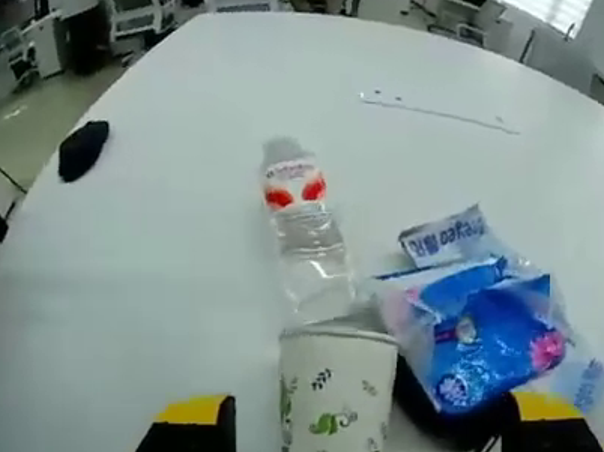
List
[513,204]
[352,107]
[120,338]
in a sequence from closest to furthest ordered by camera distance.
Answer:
[120,338]
[513,204]
[352,107]

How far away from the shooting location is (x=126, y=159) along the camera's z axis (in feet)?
1.100

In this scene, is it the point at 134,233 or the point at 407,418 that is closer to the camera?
the point at 407,418

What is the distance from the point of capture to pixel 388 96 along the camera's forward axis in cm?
45.5

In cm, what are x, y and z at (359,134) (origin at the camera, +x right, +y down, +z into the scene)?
(6.8, -11.4, 37.8)

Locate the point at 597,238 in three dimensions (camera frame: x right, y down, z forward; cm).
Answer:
(40.1, 0.5, 29.7)

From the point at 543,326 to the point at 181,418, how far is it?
23.7cm

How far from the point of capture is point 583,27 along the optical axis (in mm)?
1683

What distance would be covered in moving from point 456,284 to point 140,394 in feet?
0.778

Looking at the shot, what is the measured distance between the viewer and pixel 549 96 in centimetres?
64.5

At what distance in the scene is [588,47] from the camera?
169.2 centimetres

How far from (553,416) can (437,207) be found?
268mm

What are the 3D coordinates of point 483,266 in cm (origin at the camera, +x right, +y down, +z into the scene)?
(14.2, 3.1, 22.1)

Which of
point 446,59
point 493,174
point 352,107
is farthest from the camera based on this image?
point 446,59

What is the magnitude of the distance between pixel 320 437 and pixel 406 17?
11.360ft

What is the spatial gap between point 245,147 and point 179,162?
76 mm

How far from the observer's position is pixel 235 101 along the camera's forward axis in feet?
1.374

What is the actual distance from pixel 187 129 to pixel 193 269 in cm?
20.7

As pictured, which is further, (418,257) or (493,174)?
(493,174)

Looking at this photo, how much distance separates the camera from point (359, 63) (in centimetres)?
54.2

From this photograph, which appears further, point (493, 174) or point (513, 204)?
point (493, 174)

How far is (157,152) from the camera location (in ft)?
1.125

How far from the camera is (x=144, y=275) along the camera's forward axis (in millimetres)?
241
